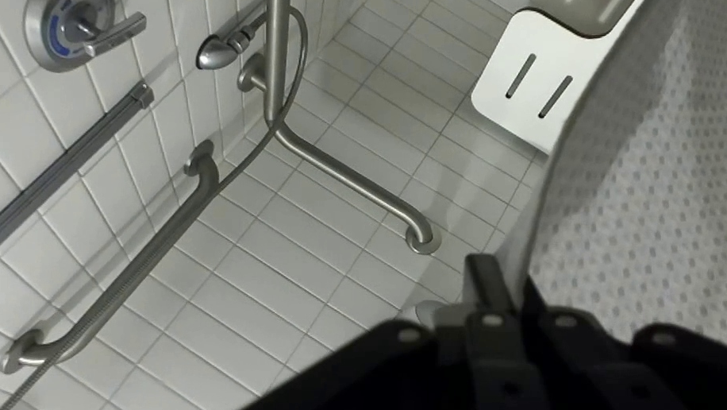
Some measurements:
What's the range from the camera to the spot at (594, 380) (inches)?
3.8
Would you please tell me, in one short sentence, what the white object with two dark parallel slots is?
It looks like a shower seat.
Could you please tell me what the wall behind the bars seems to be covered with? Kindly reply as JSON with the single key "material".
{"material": "ceramic tile"}
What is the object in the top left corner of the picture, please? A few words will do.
A shower control handle
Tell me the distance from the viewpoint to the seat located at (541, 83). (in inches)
50.5
